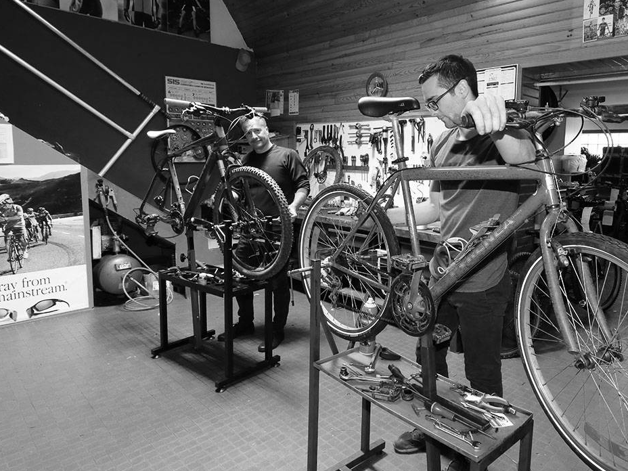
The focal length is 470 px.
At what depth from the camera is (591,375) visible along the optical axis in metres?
1.41

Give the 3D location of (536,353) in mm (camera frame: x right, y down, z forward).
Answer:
(1604, 850, 3255)

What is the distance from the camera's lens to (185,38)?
5.53 meters

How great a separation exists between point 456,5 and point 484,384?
3.11 meters

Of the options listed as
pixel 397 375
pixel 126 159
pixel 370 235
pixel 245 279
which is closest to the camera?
pixel 397 375

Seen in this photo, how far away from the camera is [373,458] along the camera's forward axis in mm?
2100

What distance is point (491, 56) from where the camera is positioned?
11.6 ft

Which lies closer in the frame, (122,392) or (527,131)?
(527,131)

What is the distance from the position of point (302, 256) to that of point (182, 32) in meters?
4.03

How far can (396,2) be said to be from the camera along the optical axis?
160 inches

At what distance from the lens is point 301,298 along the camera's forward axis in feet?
15.6

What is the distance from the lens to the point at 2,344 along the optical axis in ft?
11.8

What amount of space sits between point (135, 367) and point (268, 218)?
134 centimetres

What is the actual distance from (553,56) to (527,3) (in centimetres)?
45

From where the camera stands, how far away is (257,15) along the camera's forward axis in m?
5.52

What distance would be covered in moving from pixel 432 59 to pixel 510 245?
2.57 meters

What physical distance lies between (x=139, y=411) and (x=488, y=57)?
11.1 ft

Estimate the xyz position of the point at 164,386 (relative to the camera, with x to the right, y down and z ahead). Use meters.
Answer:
(-0.90, 0.91, 2.90)

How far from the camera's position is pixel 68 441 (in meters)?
2.35

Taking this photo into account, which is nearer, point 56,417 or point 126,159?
point 56,417

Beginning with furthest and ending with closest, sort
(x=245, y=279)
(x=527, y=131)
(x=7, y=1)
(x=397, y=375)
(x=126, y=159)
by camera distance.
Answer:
(x=126, y=159) > (x=7, y=1) > (x=245, y=279) > (x=397, y=375) > (x=527, y=131)

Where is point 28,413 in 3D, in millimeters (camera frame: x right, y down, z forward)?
(-1527, 958, 2619)

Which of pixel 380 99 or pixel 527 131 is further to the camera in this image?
pixel 380 99
